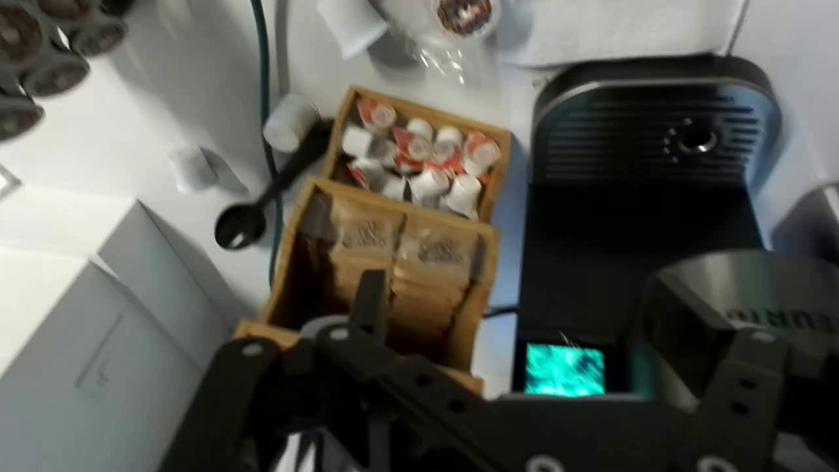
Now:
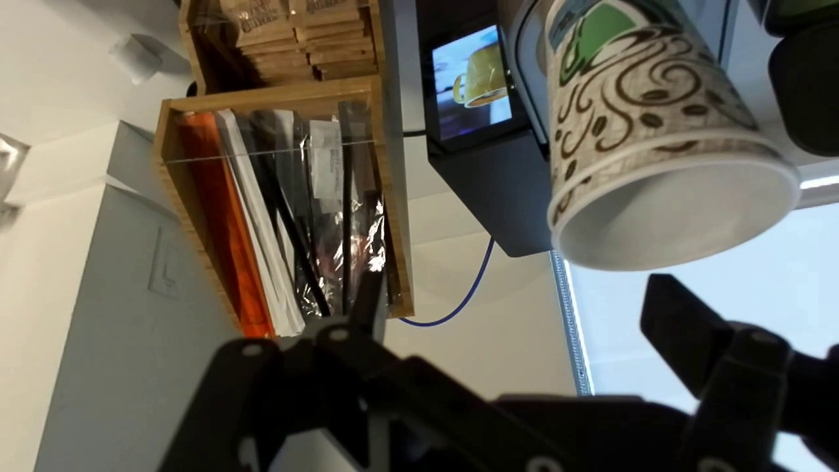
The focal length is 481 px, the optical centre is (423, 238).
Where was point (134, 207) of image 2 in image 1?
[106, 291]
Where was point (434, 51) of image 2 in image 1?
[529, 345]
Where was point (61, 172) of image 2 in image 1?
[45, 227]
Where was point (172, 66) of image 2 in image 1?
[223, 182]
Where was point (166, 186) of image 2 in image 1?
hidden
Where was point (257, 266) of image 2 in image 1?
out of view
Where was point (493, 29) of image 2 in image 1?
[598, 354]
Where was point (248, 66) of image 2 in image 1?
[328, 269]
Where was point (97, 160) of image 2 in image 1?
[93, 232]
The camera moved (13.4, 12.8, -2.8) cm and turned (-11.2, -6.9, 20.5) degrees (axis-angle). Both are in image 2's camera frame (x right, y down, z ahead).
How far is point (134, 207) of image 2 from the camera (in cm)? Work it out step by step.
Same point in image 1: (106, 291)
Lens distortion: small
With the camera's turn undone = (106, 291) rotated by (11.2, 6.9, -20.5) degrees = (207, 287)
Parallax in y = 287 − 207 = 80 px
Pixels from centre = 287 − 238 = 49 px
Depth = (focal length × move down − pixels from centre × move ahead) ÷ parallax = (481 × 12.8 − 49 × (-2.8)) ÷ 80 = (6156.8 − (-137.2)) ÷ 80 = 6294 ÷ 80 = 78.7 cm
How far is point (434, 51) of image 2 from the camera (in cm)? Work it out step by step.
Same point in image 1: (529, 345)
Lens distortion: small
With the camera's turn undone = (529, 345) rotated by (11.2, 6.9, -20.5) degrees = (604, 198)
Parallax in x = 604 − 434 = 170 px
Pixels from centre = 604 − 423 = 181 px
Depth = (focal length × move right − pixels from centre × move ahead) ÷ parallax = (481 × 13.4 − 181 × (-2.8)) ÷ 170 = (6445.4 − (-506.8)) ÷ 170 = 6952.2 ÷ 170 = 40.9 cm
